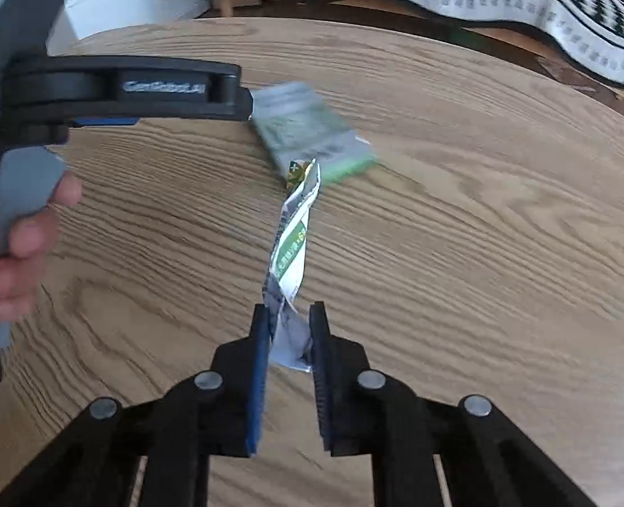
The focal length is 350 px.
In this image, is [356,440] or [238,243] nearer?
[356,440]

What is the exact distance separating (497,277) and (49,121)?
8.46 inches

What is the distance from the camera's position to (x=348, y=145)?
21.0cm

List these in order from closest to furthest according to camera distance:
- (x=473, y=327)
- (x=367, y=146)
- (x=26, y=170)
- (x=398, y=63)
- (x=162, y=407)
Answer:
(x=162, y=407) < (x=26, y=170) < (x=473, y=327) < (x=367, y=146) < (x=398, y=63)

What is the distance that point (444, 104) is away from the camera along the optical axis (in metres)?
0.247

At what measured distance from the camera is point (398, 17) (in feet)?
3.503

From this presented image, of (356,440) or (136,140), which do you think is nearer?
(356,440)

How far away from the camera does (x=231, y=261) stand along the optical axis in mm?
189

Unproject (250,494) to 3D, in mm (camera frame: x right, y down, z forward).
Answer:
(-26, 112, 128)

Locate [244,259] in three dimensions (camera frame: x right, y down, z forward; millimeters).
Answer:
(-37, 4, 189)

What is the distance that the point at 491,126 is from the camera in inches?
9.17

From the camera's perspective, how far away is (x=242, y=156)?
0.749ft

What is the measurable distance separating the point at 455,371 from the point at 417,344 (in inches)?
0.96

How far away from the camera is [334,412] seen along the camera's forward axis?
7.4 cm

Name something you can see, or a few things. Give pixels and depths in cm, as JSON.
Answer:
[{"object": "worktop", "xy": [512, 258], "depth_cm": 17.8}, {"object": "twisted wrapper", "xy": [295, 235], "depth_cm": 13.2}]

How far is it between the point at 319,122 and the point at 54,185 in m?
0.169

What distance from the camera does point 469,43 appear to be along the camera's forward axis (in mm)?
1055

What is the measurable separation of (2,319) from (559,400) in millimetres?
267
